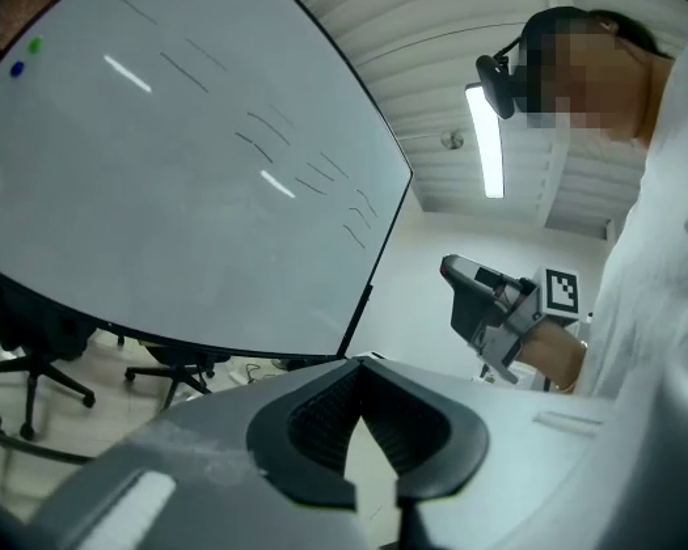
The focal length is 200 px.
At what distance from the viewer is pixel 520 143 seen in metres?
1.145

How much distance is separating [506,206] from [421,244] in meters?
1.175

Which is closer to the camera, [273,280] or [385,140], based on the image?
[273,280]

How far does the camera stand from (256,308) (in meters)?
0.467

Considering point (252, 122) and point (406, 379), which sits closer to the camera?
point (406, 379)

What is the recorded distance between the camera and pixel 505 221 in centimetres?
199.9

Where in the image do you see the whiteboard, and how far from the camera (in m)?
[177,168], 0.259 m

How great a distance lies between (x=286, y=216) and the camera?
0.457m

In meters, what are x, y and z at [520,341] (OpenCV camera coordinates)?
(0.203, 0.082, 0.179)

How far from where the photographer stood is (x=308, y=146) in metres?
0.432

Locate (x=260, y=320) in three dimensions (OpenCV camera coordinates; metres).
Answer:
(-0.213, 0.118, 0.484)

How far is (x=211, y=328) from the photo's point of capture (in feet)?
1.283

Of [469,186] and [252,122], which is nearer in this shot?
[252,122]

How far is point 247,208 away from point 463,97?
6.053ft

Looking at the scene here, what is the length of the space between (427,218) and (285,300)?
251.3cm

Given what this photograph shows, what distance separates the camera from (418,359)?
6.983 ft

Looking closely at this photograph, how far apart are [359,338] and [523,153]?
8.954 feet

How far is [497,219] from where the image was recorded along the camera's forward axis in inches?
80.84
